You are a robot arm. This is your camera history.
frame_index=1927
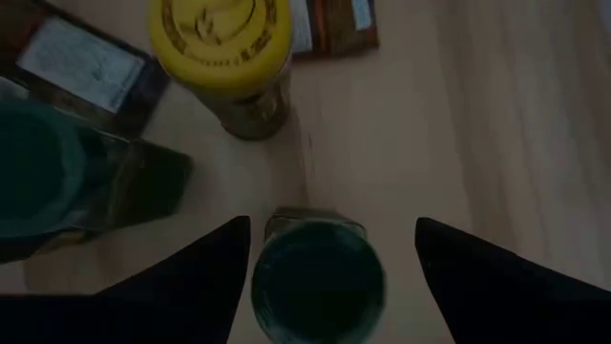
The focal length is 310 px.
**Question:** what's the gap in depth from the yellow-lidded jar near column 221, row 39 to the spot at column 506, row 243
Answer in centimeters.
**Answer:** approx. 11.1 cm

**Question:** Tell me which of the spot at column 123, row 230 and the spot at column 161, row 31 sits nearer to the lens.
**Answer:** the spot at column 161, row 31

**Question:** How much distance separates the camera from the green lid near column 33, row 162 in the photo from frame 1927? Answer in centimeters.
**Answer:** approx. 9.8 cm

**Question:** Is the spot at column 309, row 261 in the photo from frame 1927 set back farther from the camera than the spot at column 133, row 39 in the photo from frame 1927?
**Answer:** no

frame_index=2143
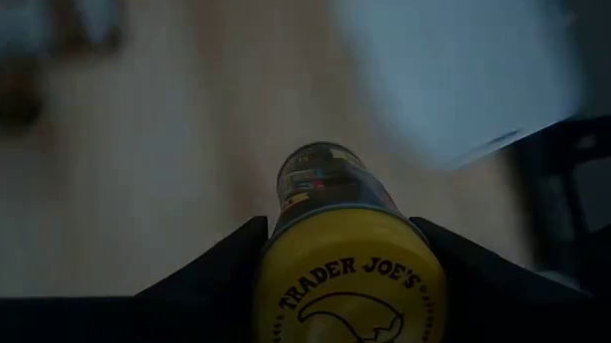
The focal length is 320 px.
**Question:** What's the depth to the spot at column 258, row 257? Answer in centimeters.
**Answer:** approx. 8.2 cm

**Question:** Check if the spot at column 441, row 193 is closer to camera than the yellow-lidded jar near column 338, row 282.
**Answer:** no

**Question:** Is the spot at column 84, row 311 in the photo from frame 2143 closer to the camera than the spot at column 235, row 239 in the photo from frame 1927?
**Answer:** yes

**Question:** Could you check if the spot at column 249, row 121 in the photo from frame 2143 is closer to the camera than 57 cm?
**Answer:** yes

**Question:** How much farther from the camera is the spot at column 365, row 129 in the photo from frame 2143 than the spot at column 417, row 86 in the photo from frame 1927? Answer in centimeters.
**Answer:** 7.6 cm

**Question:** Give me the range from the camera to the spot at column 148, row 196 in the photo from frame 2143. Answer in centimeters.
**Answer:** approx. 25.6 cm

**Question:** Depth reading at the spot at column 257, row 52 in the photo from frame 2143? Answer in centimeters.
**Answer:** approx. 27.9 cm

